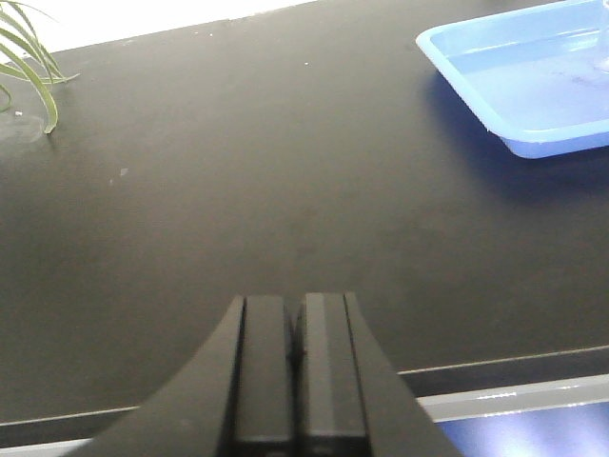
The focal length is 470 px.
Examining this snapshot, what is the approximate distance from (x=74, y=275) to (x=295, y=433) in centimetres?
31.2

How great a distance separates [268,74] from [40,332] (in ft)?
1.268

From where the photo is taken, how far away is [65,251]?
0.366 m

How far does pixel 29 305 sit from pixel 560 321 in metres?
0.331

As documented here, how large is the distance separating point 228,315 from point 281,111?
40.2 cm

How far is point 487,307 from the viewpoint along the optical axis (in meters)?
0.258

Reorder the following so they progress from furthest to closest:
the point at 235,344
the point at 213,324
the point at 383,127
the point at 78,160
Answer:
the point at 78,160, the point at 383,127, the point at 213,324, the point at 235,344

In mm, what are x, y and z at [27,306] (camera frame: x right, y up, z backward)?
(-186, -68, -325)

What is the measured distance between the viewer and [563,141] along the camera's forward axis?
0.322 m

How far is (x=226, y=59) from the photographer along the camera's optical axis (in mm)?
638

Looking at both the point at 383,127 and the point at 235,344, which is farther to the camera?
the point at 383,127

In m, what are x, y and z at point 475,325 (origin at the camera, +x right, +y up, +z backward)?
(0.096, -0.063, -0.251)

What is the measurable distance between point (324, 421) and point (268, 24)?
73.0cm

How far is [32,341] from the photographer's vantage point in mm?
298

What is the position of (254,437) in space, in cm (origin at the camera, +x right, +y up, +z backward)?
(-0.6, -3.5, -7.3)

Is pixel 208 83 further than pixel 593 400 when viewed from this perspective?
Yes

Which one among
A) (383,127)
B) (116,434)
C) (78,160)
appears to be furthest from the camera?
(78,160)

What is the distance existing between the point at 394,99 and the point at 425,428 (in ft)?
1.398

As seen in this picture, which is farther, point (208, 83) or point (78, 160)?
point (208, 83)

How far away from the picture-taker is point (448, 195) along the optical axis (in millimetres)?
336

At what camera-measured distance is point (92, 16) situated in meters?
0.823

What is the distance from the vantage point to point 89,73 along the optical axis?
686 mm

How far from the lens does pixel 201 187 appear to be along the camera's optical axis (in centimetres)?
40.3
